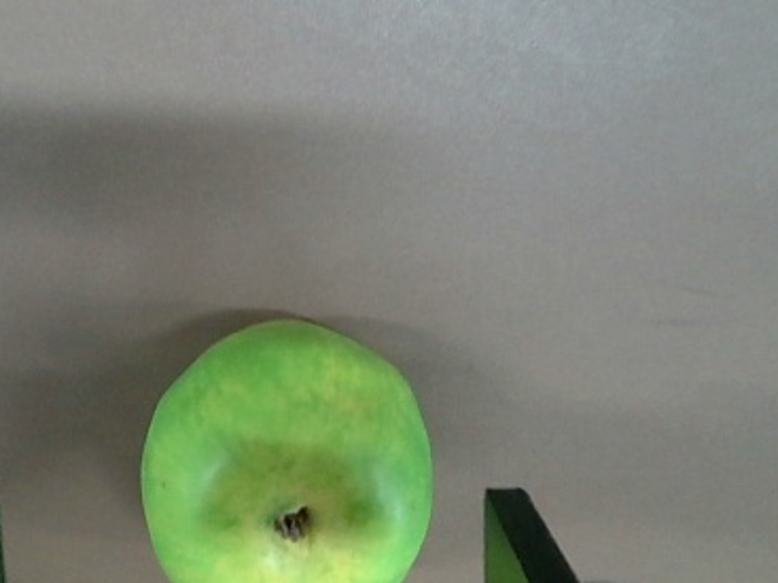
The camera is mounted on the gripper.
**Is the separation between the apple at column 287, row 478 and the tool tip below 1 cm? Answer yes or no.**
No

